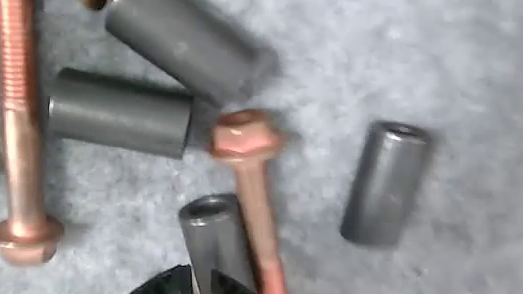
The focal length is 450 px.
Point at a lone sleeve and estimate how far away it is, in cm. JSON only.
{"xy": [386, 181], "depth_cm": 12.6}
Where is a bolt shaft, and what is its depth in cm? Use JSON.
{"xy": [258, 217], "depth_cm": 13.3}
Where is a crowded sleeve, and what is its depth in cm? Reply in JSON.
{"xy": [218, 240], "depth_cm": 13.0}
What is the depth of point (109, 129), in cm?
11.4
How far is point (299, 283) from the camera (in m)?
0.15
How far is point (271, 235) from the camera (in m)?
0.14
